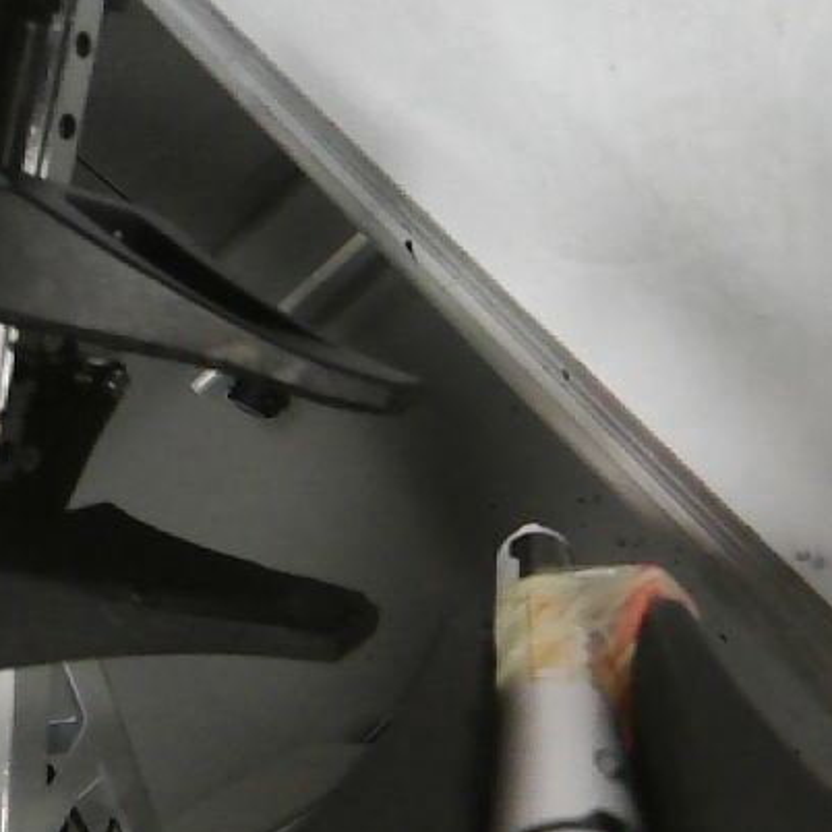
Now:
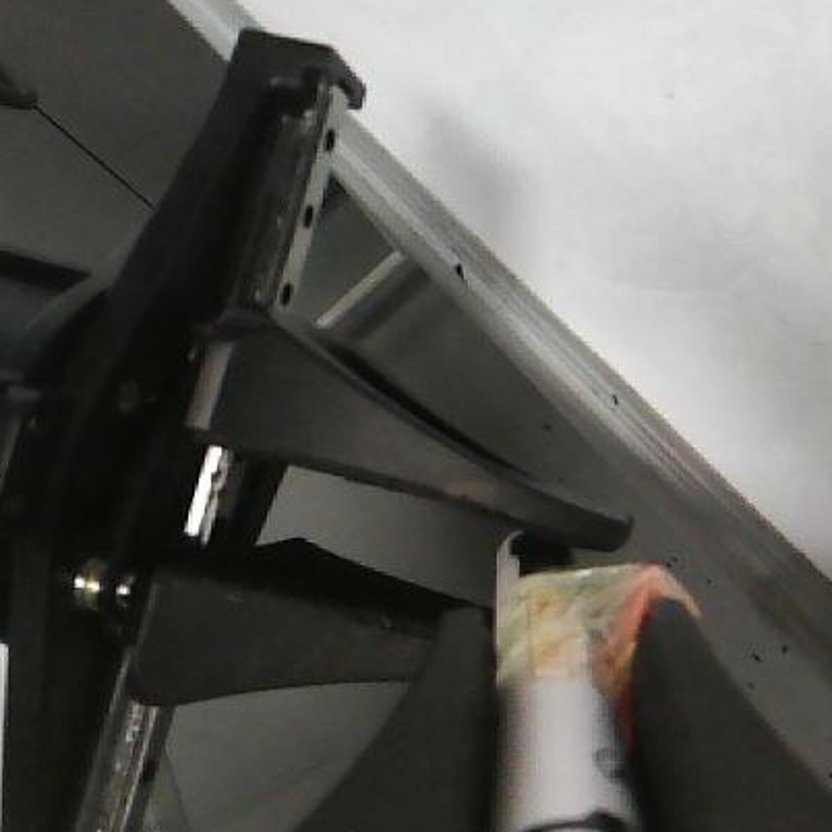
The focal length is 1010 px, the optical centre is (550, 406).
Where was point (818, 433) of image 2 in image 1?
[763, 408]
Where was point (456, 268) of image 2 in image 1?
[406, 244]
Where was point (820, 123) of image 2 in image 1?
[758, 96]
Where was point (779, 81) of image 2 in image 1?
[717, 54]
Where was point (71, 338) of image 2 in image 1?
moved
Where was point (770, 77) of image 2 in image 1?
[709, 50]
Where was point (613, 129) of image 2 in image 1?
[558, 104]
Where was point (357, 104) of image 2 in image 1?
moved
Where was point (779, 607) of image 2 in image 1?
[728, 581]
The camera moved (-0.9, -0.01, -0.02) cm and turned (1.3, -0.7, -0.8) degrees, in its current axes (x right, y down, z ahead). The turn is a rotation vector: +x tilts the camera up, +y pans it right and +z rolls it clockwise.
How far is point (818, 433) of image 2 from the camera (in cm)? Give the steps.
Match in image 1: (763, 408)
Lens distortion: small
With the camera's turn undone = (763, 408) rotated by (-1.3, 0.7, 0.8) degrees = (776, 434)
Shift in x = 776 - 818 = -42 px
Pixels from centre = 776 - 550 = 226 px
Depth = (focal length * move right - pixels from centre * move ahead) / shift = (1010 * (-0.9) - 226 * (-0.02)) / (-42) = (-909 - (-4.52)) / (-42) = -904.48 / (-42) = 21.5 cm
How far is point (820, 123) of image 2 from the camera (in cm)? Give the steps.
Match in image 1: (758, 96)
Lens distortion: small
With the camera's turn undone = (758, 96) rotated by (-1.3, 0.7, 0.8) degrees = (774, 123)
Shift in x = 774 - 820 = -46 px
Pixels from centre = 774 - 550 = 224 px
Depth = (focal length * move right - pixels from centre * move ahead) / shift = (1010 * (-0.9) - 224 * (-0.02)) / (-46) = (-909 - (-4.48)) / (-46) = -904.52 / (-46) = 19.7 cm
